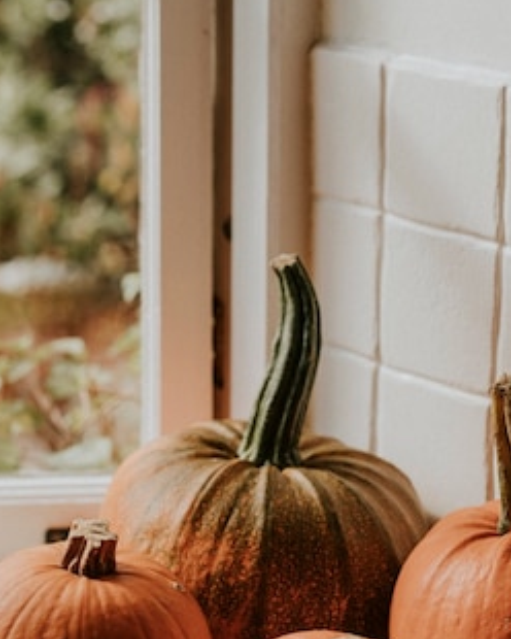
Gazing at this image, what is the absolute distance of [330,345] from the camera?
55.3 inches

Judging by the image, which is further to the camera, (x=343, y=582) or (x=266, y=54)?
(x=266, y=54)

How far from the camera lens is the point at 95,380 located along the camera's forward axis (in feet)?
5.26

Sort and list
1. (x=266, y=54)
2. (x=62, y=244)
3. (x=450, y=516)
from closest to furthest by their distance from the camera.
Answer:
(x=450, y=516)
(x=266, y=54)
(x=62, y=244)

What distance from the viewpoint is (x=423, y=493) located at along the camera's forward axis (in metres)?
1.33

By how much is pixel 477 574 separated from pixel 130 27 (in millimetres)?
644

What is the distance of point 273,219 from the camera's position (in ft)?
4.58

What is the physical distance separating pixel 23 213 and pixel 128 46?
278 mm

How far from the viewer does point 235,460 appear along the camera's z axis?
47.3 inches

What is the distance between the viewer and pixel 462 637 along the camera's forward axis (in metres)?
1.07

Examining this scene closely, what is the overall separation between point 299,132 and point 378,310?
0.16 m

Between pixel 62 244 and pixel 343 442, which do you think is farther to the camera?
pixel 62 244

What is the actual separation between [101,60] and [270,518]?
58cm

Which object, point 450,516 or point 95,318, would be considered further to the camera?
point 95,318

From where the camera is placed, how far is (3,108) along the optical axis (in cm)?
168

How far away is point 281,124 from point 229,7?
117mm

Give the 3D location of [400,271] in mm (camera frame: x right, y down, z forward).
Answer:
(111, -37, 1319)

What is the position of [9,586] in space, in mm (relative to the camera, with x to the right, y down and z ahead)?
(-154, 166, 1060)

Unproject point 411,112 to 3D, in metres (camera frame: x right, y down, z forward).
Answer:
(0.12, -0.15, 1.29)

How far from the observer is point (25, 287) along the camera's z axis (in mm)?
1676

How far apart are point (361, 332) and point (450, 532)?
28cm

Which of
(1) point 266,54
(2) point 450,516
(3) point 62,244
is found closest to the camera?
(2) point 450,516

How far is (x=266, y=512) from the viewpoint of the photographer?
3.79 feet
